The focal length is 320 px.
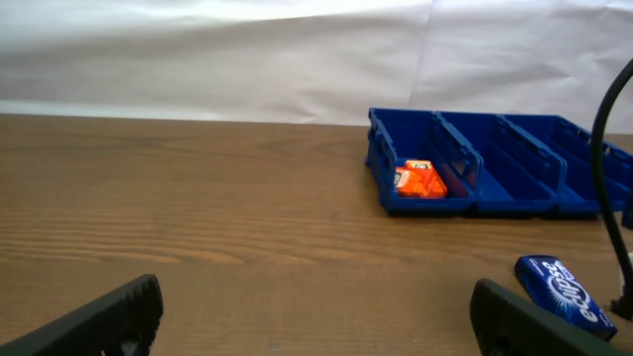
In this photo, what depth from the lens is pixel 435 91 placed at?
56.9cm

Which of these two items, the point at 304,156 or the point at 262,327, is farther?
the point at 304,156

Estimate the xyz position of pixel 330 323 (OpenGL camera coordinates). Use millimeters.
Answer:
(17, -119, -262)

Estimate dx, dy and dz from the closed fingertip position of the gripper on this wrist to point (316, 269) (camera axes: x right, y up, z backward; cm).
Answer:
(0.6, -5.2, -21.4)

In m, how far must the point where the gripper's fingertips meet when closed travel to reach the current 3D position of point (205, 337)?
0.192

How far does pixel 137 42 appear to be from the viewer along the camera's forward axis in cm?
51.3

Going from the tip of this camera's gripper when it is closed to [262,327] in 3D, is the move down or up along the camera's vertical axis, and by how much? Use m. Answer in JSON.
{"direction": "down", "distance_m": 0.084}

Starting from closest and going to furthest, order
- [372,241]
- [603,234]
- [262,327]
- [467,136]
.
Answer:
[262,327]
[372,241]
[603,234]
[467,136]

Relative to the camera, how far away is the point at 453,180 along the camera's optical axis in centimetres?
38.8

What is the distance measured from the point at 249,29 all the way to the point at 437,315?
473 mm

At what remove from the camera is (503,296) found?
0.080 metres

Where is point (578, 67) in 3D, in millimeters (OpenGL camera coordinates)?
(473, 196, -559)

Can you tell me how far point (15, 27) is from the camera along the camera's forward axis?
19.63 inches

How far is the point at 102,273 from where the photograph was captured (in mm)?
294

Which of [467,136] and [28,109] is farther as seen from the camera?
[28,109]

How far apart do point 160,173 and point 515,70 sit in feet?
1.981

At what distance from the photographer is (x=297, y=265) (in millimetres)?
313

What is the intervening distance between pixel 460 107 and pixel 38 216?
649 millimetres

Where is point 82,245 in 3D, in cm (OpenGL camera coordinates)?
(-22.9, -6.7, -32.0)

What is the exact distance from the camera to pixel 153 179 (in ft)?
1.389

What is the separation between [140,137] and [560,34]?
71.2 cm

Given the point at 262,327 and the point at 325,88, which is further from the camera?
the point at 325,88

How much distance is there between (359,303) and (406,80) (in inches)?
16.24

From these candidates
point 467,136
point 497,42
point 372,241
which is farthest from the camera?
point 497,42

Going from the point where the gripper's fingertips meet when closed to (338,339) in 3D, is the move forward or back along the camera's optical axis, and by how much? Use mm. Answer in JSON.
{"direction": "forward", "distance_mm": 156}

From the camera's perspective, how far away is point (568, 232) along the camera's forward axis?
376 millimetres

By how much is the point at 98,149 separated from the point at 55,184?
0.303 ft
